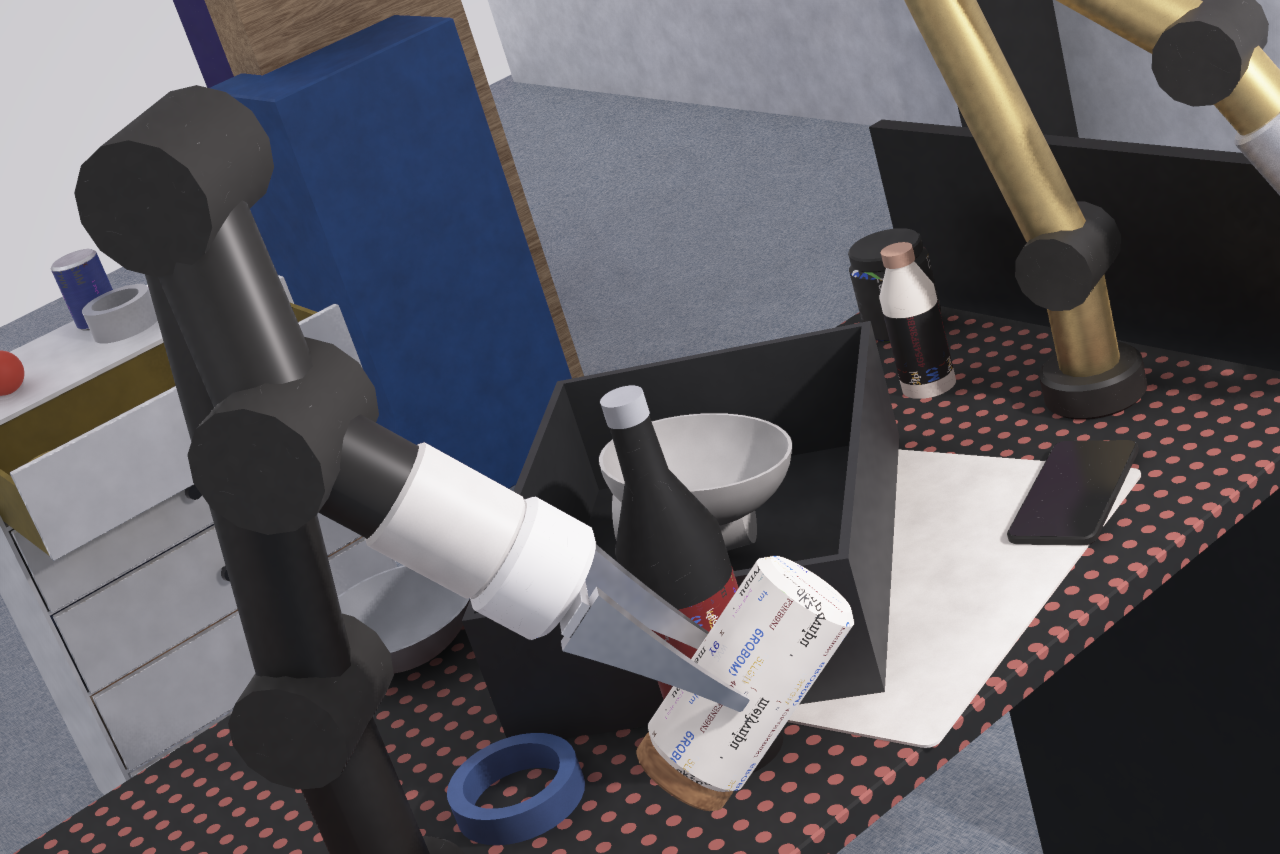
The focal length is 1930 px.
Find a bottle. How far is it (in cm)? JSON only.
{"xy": [914, 325], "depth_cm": 180.8}
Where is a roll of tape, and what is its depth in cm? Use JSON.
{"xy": [528, 811], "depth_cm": 139.8}
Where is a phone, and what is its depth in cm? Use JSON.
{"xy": [1073, 493], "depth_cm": 159.6}
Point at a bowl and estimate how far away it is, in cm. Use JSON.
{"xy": [717, 460], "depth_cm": 164.7}
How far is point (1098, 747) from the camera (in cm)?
225.7
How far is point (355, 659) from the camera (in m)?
1.267
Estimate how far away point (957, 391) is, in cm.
183.7
